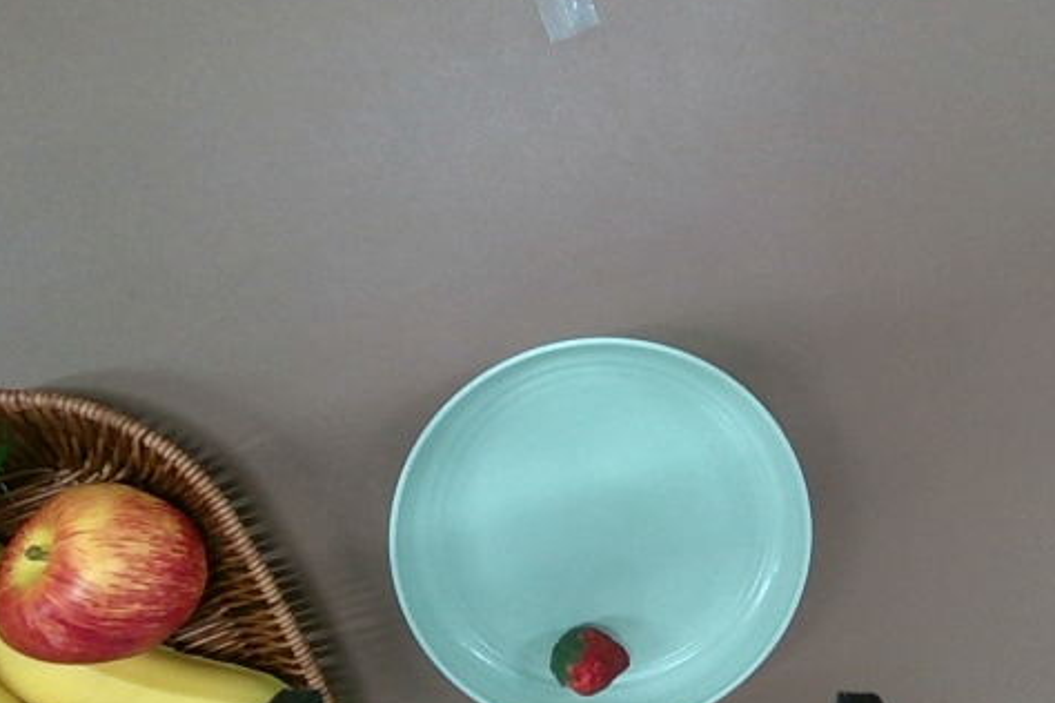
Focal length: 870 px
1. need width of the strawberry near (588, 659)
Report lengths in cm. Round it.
3 cm
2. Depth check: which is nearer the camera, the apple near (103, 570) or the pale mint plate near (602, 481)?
The apple
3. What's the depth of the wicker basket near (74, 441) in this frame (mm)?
380 mm
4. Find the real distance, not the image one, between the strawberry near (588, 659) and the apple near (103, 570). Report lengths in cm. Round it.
21 cm
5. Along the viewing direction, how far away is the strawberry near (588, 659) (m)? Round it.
0.41 m
